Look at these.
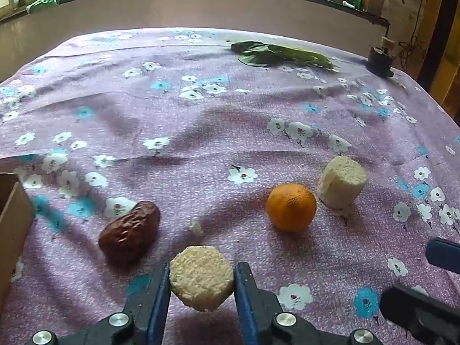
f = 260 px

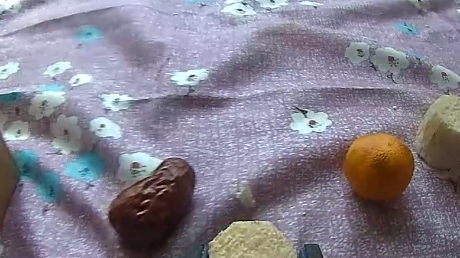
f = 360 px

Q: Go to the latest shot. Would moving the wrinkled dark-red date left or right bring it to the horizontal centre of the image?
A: right
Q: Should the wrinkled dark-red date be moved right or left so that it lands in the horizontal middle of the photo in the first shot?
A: right
